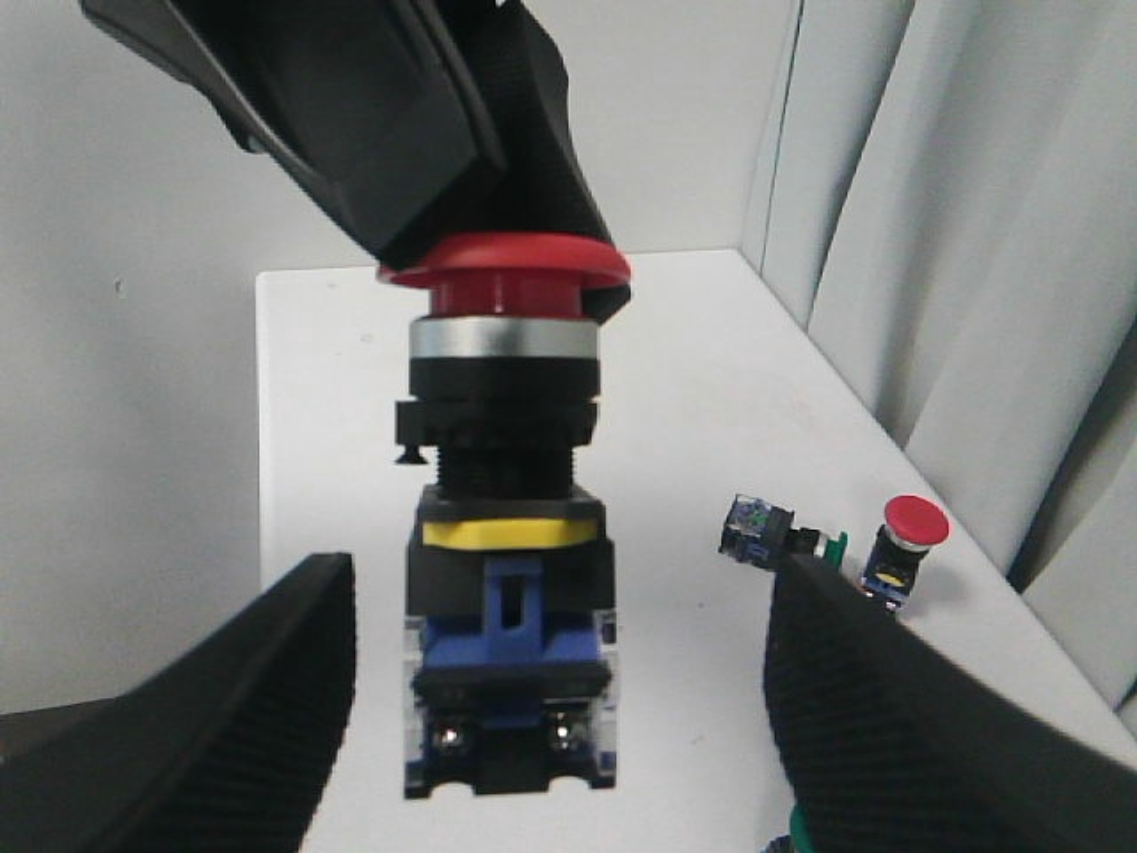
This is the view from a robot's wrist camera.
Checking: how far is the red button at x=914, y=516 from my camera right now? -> 54.2 cm
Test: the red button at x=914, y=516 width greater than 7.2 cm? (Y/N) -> N
